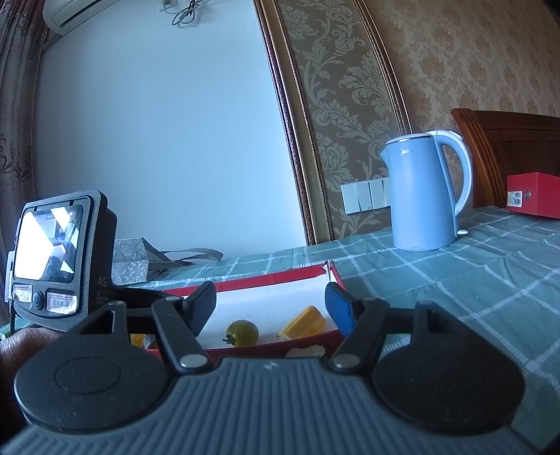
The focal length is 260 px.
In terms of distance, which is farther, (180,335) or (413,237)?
(413,237)

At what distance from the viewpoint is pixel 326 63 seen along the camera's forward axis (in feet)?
2.372

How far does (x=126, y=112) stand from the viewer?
2.821 feet

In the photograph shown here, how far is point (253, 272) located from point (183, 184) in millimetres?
478

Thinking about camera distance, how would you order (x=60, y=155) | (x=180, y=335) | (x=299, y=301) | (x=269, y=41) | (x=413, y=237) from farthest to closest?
(x=60, y=155) → (x=269, y=41) → (x=413, y=237) → (x=299, y=301) → (x=180, y=335)

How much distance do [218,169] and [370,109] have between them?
1.764ft

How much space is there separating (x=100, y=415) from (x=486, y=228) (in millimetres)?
688

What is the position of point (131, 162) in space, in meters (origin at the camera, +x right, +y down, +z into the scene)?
(-0.530, -0.230, 0.883)

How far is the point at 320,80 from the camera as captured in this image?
2.399ft

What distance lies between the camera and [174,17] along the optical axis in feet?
2.601

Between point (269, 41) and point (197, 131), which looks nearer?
point (269, 41)

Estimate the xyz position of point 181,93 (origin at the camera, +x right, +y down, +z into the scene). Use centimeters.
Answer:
(-32.2, -47.0, 83.2)

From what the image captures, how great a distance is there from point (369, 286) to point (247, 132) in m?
0.640

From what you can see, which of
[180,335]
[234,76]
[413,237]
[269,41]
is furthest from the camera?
[234,76]

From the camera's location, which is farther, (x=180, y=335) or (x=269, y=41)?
(x=269, y=41)

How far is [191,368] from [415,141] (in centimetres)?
52.9

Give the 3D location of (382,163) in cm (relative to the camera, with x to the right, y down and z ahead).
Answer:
(35.1, -18.5, 74.6)

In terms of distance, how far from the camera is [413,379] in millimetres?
44

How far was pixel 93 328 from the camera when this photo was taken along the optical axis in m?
0.067

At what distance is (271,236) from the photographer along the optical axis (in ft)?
2.785

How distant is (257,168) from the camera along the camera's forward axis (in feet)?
2.727

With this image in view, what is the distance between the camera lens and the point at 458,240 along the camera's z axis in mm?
447

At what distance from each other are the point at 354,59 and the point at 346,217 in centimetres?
53.4
